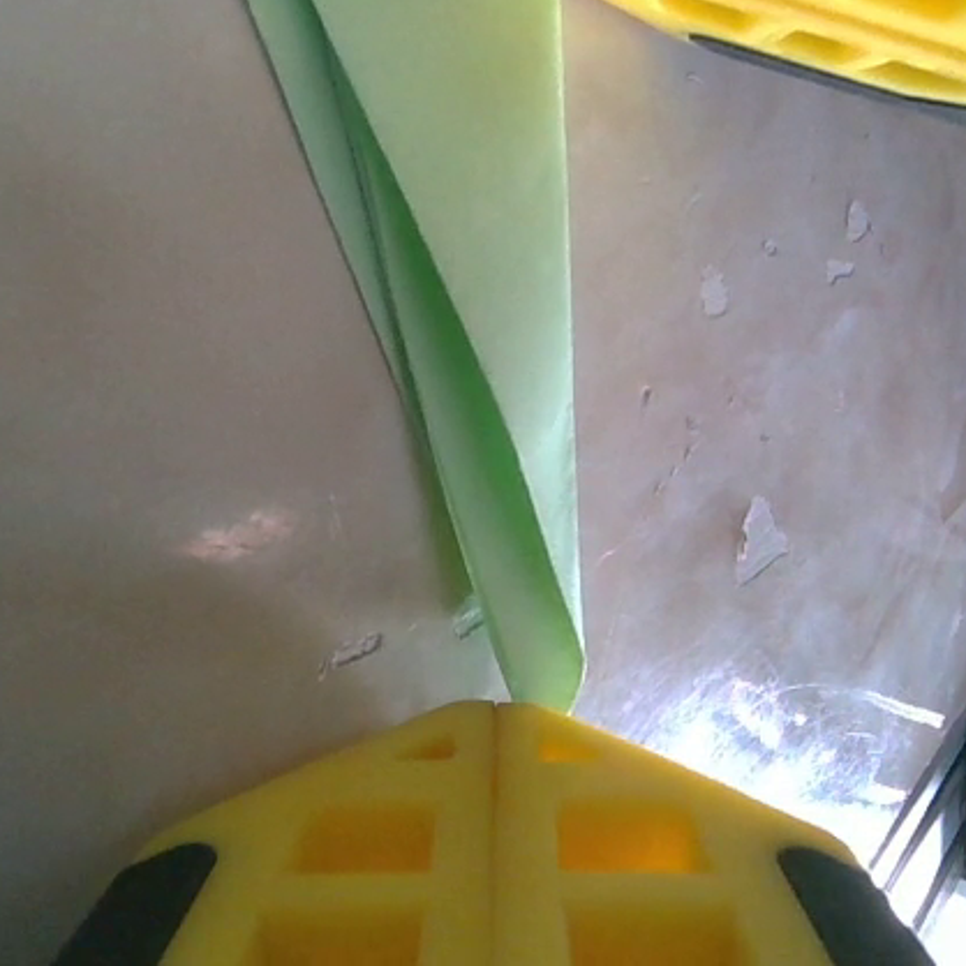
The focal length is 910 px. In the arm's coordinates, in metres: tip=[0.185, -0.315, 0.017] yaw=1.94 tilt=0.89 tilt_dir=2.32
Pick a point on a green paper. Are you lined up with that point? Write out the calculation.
Green paper: pixel (405, 31)
Going straight down, the gripper lands at: (461, 735)
Offset right in the picture ≈ -0.010 m
Offset up in the picture ≈ 0.069 m
Picture right, in the arm's axes = (cos(yaw), sin(yaw)) = (cos(1.94), sin(1.94)) = (-0.361, 0.933)
Picture up, in the arm's axes = (-sin(yaw), cos(yaw)) = (-0.933, -0.361)
Move = offset right * picture right + offset up * picture up = -0.010 * (-0.361, 0.933) + 0.069 * (-0.933, -0.361) = (-0.061, -0.034) m
New position = tip + move = (0.185, -0.315) + (-0.061, -0.034) = (0.124, -0.349) m
Length of the move = sqrt((-0.061)^2 + (-0.034)^2) = 0.070 m
Lined up (within 0.02 m)? 0.070 >= 0.02, so no
